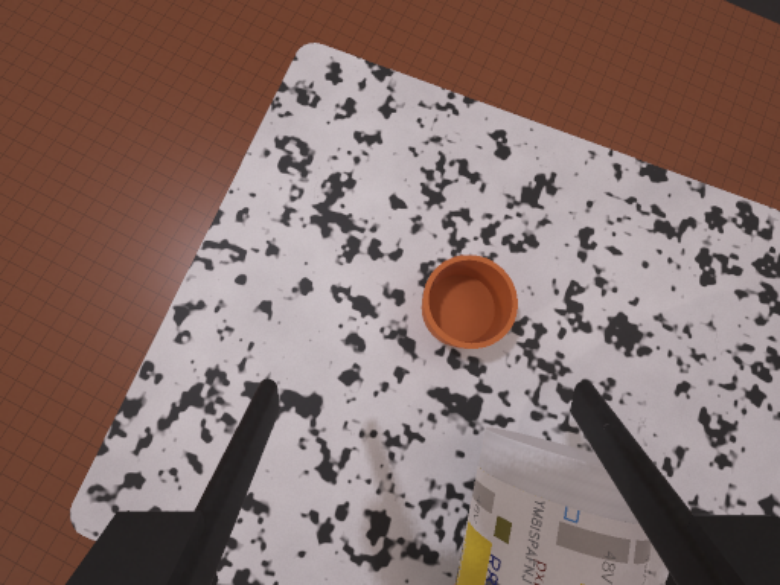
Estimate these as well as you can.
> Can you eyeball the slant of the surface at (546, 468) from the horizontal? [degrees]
35 degrees
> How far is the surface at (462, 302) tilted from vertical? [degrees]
90 degrees
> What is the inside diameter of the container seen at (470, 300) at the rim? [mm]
37 millimetres
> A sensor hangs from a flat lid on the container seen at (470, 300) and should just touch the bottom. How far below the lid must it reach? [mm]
21 millimetres
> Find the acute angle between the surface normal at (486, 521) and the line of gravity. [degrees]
69 degrees
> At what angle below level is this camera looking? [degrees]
79 degrees
